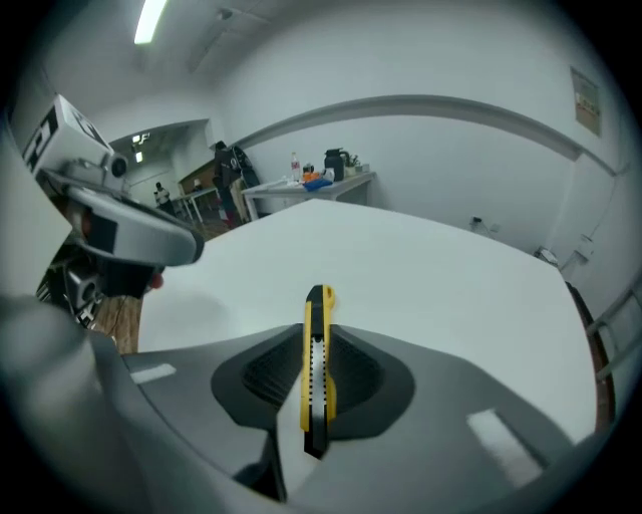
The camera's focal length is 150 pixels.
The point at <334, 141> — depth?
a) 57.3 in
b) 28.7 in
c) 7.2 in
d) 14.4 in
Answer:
a
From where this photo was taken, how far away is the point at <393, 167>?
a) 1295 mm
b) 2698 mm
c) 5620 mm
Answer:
a
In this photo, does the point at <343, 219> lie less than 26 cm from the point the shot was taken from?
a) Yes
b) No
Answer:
b
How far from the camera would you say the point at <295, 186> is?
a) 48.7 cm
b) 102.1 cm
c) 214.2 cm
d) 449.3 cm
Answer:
b
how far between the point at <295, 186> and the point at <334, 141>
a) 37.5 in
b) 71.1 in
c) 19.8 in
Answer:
a
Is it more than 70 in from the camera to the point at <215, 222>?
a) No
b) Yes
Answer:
b
